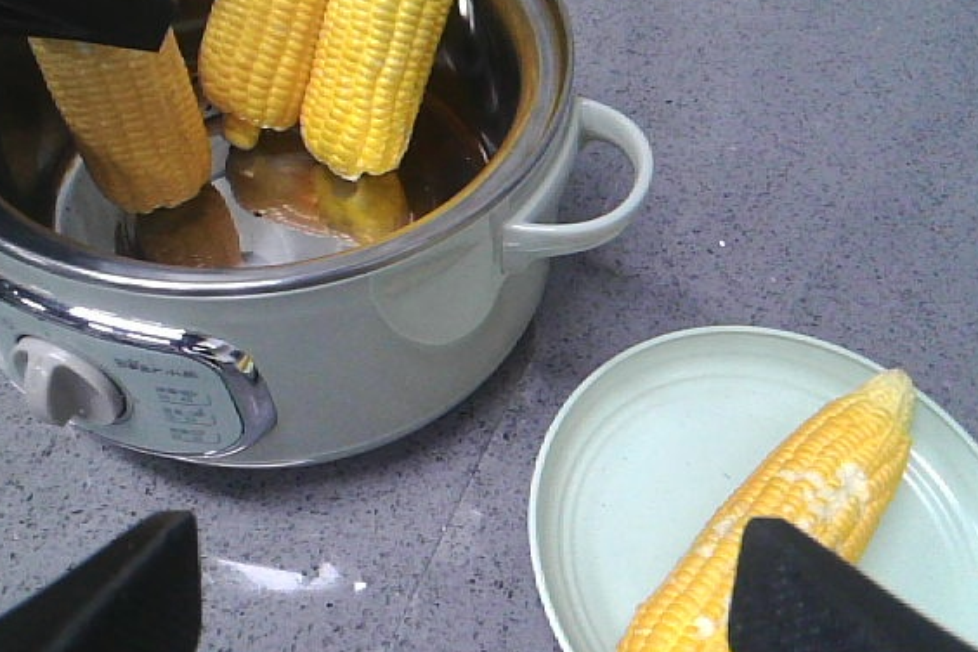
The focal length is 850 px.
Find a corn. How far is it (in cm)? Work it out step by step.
Pixel: (125, 103)
Edges: (72, 132), (191, 90)
Size in pixels = sqrt((191 - 72)^2 + (132 - 90)^2) = 126 px
True size: about 4.8 cm
Depth = focal length * true size / size in pixels = 850 * 4.8 / 126 = 32.4 cm
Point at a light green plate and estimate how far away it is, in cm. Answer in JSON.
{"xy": [670, 423], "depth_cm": 37.8}
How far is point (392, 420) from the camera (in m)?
0.33
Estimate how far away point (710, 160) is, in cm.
48.9
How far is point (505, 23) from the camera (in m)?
0.34
